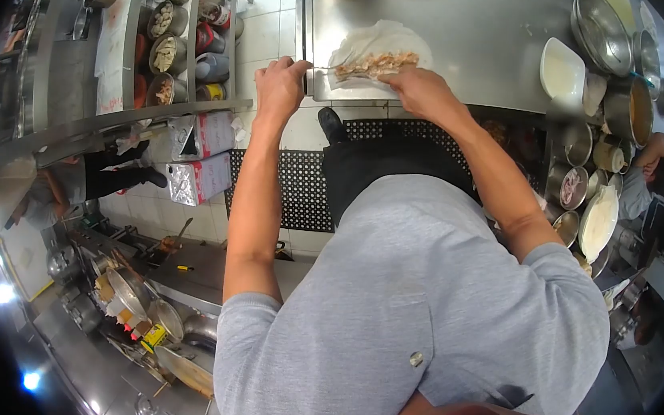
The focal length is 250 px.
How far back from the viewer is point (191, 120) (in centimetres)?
101.8

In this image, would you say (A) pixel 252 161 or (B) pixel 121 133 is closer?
(A) pixel 252 161

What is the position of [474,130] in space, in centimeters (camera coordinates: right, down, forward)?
(20.2, -10.5, 29.4)

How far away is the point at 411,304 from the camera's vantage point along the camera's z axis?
0.197 metres

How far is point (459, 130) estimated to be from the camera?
302 millimetres

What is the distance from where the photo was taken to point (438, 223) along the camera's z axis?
0.901 feet

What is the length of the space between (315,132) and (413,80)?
99.2cm

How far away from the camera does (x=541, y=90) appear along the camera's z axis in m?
0.356

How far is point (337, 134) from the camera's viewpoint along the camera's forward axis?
4.035 feet

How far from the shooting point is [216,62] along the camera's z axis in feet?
2.910

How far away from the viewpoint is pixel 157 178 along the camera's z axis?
154.5 centimetres

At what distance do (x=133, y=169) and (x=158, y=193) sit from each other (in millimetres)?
294

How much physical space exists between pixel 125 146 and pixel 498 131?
5.975 ft

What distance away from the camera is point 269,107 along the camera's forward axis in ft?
1.168

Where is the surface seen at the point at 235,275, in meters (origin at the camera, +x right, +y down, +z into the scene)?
(-0.135, 0.097, 0.316)

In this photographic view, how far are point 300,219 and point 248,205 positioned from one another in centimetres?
36.8

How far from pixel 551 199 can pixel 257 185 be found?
751 millimetres

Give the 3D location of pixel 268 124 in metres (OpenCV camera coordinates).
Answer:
(-0.100, -0.128, 0.360)

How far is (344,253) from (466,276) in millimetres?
146
